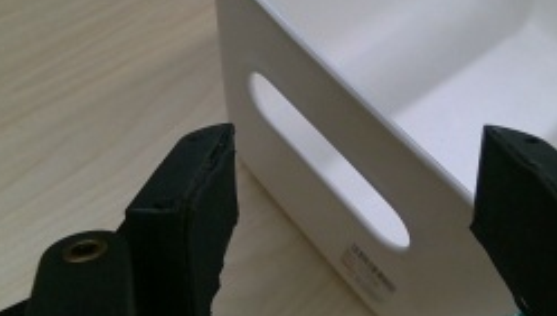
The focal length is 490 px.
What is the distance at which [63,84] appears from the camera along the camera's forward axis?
30.2cm

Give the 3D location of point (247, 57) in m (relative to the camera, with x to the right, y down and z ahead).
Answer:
(-0.011, -0.037, 0.177)

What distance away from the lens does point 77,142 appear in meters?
0.283

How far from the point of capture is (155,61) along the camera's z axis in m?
0.313

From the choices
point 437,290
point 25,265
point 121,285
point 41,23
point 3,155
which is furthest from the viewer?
point 41,23

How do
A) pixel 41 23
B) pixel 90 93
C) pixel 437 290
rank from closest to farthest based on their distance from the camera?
pixel 437 290, pixel 90 93, pixel 41 23

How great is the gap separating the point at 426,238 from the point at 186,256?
8.9cm

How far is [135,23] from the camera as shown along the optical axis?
32.8 centimetres

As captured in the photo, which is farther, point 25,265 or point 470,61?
point 470,61

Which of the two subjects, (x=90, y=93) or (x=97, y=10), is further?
(x=97, y=10)

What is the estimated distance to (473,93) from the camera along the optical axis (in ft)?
1.024

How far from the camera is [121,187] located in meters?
0.271

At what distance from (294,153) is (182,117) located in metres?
0.119

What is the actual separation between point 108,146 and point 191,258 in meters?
0.223

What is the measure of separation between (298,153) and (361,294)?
83 mm

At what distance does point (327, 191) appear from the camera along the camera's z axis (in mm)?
189

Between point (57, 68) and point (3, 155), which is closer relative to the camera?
point (3, 155)

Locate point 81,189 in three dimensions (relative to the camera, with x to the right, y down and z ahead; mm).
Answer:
(-105, 16, 270)

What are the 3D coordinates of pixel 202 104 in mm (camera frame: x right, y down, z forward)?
(-45, -33, 300)

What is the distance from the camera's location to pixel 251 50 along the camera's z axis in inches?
6.69

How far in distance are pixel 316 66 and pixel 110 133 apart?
183 millimetres

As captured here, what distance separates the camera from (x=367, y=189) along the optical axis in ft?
0.898

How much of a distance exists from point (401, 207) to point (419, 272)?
0.033m
